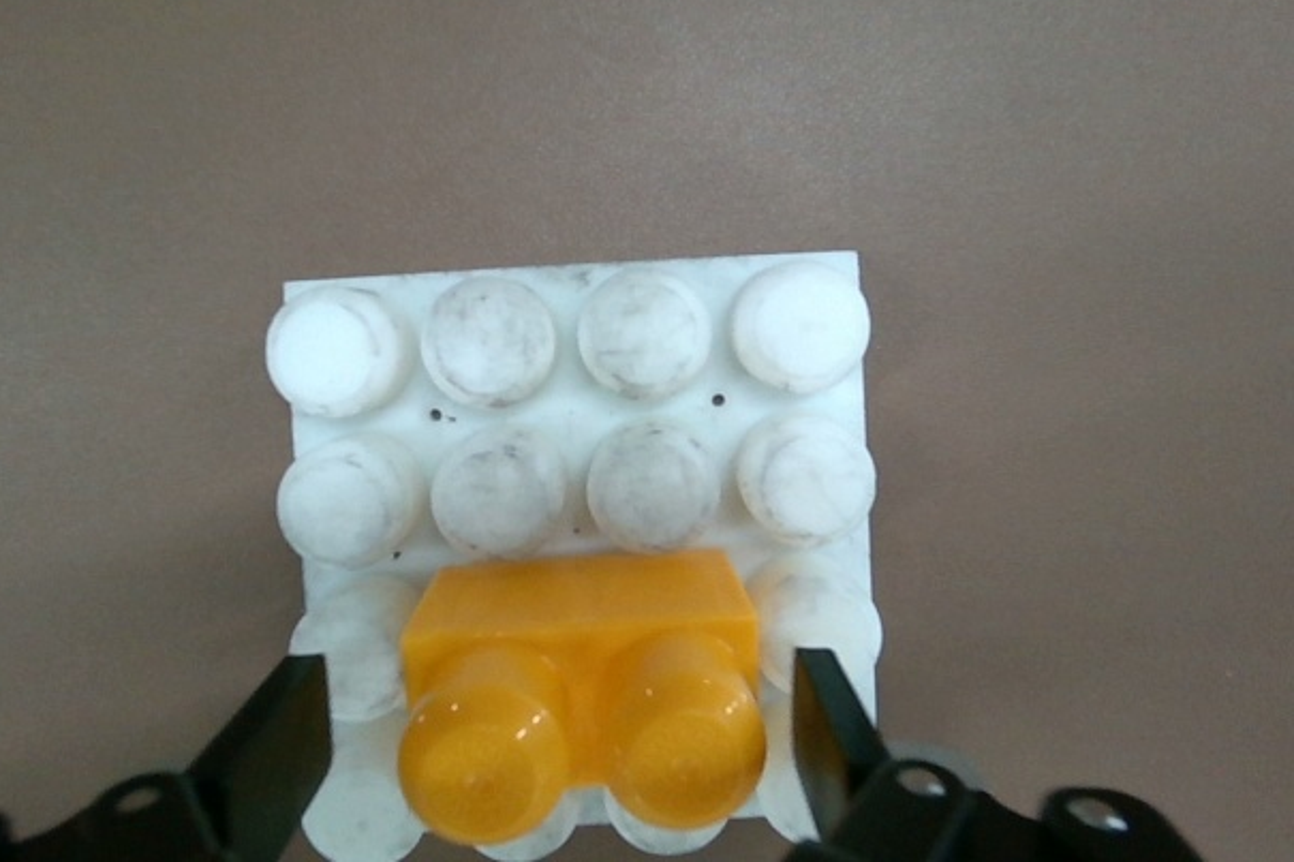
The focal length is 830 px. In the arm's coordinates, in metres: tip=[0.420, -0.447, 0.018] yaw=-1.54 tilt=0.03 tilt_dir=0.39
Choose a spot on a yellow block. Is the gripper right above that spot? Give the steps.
Yellow block: at (578, 694)
Spot straight below the gripper: (564, 671)
Gap right in the image ≈ 0.004 m
Gap up in the image ≈ 0.004 m
Image right, in the arm's axes = (cos(yaw), sin(yaw)) = (cos(-1.54), sin(-1.54)) = (0.031, -1.000)
Image up, in the arm's axes = (-sin(yaw), cos(yaw)) = (1.000, 0.031)
Move = gap right × image right + gap up × image up = 0.004 × (0.031, -1.000) + 0.004 × (1.000, 0.031) = (0.004, -0.004) m
Goal = tip + move = (0.420, -0.447) + (0.004, -0.004) = (0.424, -0.451) m
Distance to move = √(0.004² + (-0.004)²) = 0.006 m
Lined up (within 0.02 m)? 0.006 < 0.02, so yes
